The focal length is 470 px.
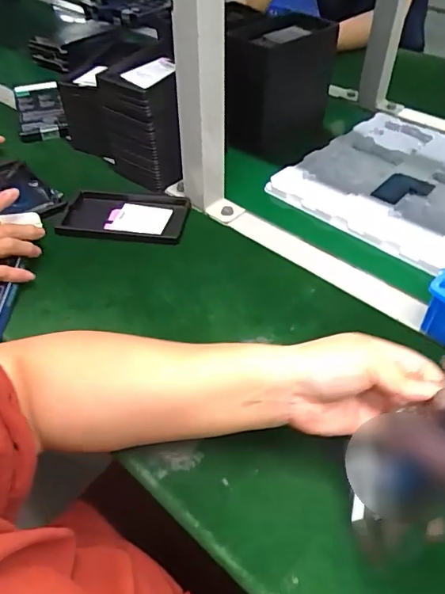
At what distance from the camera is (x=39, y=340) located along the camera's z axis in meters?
0.368

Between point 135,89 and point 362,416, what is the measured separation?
0.482 meters

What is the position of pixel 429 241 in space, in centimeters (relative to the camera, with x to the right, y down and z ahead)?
(26.8, -7.1, 60.6)

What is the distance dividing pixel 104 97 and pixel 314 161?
0.319m

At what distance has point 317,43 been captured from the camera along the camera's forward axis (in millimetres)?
713

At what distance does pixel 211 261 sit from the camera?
1.850 ft

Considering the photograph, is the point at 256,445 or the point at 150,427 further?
the point at 256,445

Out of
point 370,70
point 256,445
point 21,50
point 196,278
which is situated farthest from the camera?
point 21,50

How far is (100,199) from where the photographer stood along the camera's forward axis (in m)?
0.648

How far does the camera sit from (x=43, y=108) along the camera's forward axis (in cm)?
83.3

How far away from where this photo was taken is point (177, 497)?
36.2 cm

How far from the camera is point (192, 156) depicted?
2.272 feet

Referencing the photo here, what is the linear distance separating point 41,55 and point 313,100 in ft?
2.080

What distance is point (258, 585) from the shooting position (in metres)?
0.322

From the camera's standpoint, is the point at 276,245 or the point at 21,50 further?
the point at 21,50

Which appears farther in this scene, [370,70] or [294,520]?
[370,70]

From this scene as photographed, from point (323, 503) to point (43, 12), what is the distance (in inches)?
68.69

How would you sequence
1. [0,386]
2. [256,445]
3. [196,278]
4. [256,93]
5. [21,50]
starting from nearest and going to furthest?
[0,386] → [256,445] → [196,278] → [256,93] → [21,50]

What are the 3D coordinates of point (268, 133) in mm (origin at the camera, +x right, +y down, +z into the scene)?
(76, -274, 784)

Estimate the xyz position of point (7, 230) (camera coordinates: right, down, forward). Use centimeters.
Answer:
(-23.7, -7.3, 51.7)

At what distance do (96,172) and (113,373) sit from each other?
474 mm

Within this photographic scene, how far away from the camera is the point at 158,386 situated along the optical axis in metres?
0.338

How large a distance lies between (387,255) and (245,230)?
0.185 metres
